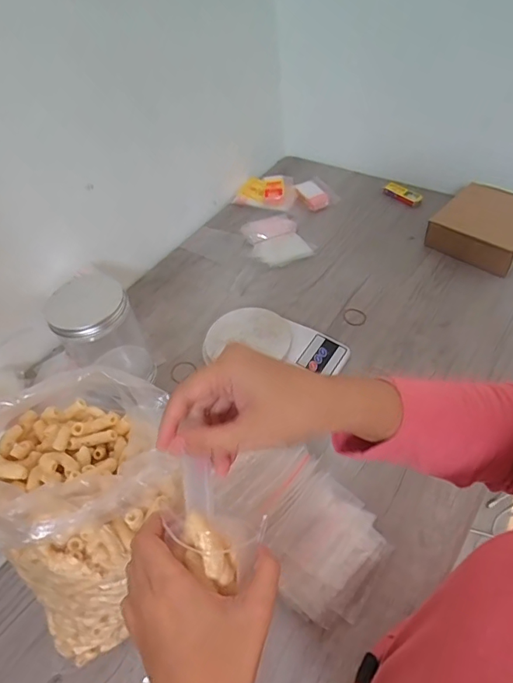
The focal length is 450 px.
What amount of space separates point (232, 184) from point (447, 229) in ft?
1.619

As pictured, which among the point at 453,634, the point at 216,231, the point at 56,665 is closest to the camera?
the point at 453,634

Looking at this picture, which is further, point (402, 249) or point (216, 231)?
point (216, 231)

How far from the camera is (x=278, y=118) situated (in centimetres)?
107.0

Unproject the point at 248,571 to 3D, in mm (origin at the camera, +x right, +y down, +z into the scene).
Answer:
(-5, 152, 294)

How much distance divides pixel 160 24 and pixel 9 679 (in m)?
1.192

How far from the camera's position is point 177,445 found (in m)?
0.282

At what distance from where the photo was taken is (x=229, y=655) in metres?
0.255

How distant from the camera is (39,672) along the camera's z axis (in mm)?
487

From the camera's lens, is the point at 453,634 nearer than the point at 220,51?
Yes

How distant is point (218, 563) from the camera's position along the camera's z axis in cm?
28.2

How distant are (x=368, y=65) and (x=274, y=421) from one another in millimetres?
711

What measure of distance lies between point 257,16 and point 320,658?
0.999 metres

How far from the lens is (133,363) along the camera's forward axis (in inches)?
25.22

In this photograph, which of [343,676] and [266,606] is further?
[343,676]

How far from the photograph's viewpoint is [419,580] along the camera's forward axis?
1.685ft

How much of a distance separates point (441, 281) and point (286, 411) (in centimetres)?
66.2

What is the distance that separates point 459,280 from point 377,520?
0.504m

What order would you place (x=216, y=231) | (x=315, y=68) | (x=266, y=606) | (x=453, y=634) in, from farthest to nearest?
1. (x=216, y=231)
2. (x=315, y=68)
3. (x=266, y=606)
4. (x=453, y=634)

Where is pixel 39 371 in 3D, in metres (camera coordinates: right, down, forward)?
(-0.376, 0.053, 0.785)

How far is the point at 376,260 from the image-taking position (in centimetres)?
85.0

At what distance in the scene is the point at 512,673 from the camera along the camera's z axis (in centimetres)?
20.8

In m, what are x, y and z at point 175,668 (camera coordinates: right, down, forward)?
(-0.046, 0.186, 0.253)
